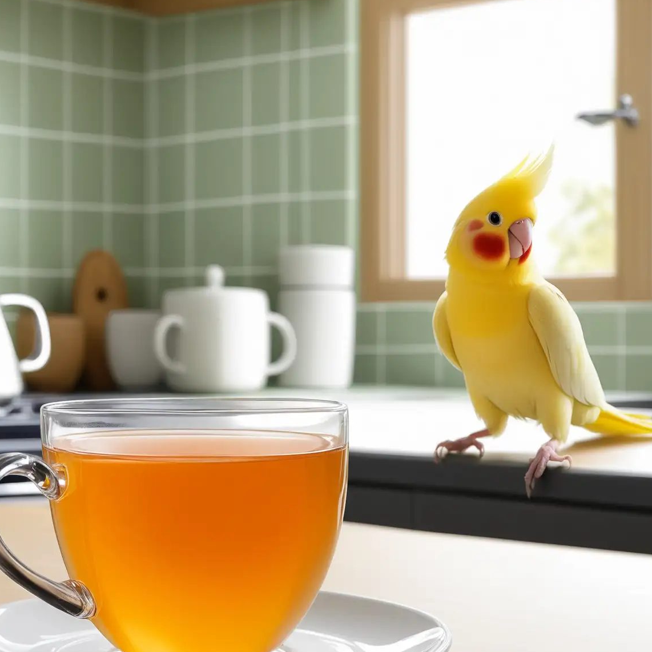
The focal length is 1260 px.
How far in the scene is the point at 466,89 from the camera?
2.80 metres

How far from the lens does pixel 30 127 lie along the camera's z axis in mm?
2872

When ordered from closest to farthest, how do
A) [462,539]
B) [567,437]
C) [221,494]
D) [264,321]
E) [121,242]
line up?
[221,494]
[462,539]
[567,437]
[264,321]
[121,242]

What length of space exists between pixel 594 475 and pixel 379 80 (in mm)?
1613

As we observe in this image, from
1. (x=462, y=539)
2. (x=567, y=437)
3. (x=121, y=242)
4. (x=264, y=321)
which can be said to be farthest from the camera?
(x=121, y=242)

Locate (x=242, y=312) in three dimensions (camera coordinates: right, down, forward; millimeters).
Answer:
(-167, -28, 2520)

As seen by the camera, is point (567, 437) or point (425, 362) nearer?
point (567, 437)

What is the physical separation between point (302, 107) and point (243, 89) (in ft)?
0.57

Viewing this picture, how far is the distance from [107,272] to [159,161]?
349 mm

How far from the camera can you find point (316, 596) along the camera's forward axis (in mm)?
508

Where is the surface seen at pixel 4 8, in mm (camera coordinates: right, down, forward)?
(-710, -701, 2803)

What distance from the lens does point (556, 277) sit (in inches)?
103

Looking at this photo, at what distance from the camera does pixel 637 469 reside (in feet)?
4.51

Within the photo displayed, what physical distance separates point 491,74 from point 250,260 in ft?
2.28

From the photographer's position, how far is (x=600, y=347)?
2481mm

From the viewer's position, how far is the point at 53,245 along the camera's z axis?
2928 millimetres

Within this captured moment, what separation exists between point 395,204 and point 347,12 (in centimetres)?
44

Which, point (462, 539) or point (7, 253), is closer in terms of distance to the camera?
point (462, 539)

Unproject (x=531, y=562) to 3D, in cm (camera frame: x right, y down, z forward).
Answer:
(11, 13, 70)

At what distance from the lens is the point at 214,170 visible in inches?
119

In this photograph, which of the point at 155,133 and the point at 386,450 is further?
the point at 155,133

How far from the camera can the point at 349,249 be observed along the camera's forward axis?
2.76 meters

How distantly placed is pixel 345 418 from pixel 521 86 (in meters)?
2.34
